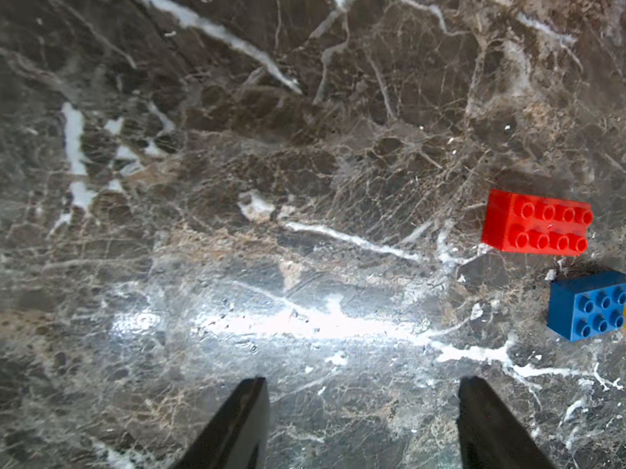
Q: If a scanner read this picture from top to bottom, which of the blue brick located at (576, 316) or the red studded plastic brick located at (534, 225) would get scanned first?
A: the red studded plastic brick
Q: To reach the red studded plastic brick located at (534, 225) from the image centre, should the gripper move towards or away from the image's right edge?
A: towards
Q: Starting at the middle of the photo, does the path to the blue brick located at (576, 316) head away from or towards the left border?
A: away from
Q: To move the blue brick located at (576, 316) farther from the frame's centre, would a right or left pan of the camera help?
A: left
